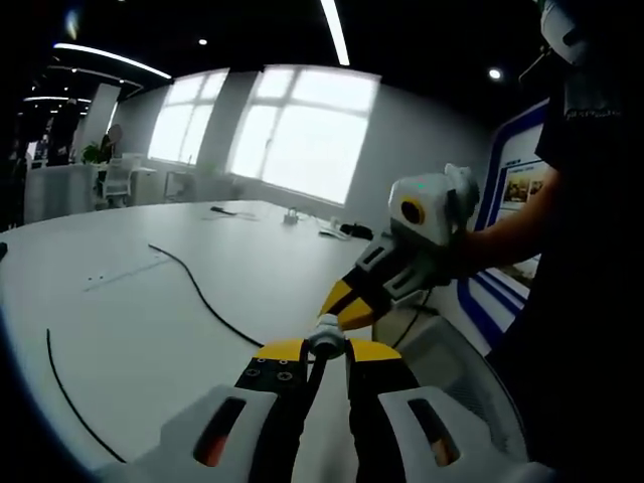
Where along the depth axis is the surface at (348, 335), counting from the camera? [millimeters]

~453 mm

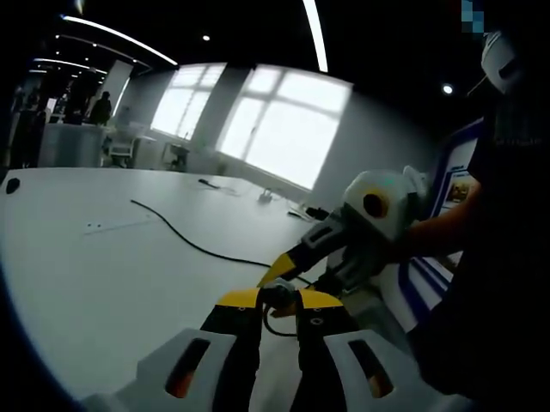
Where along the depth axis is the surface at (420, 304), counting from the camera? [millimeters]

~1210 mm

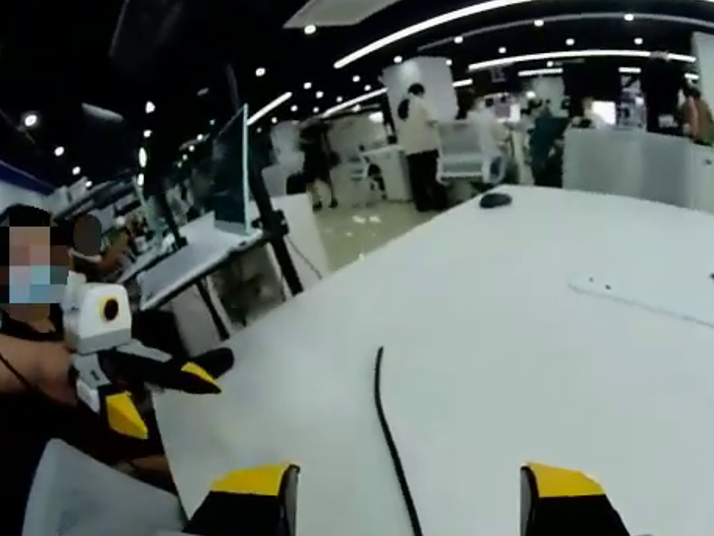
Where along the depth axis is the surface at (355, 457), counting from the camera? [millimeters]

~282 mm

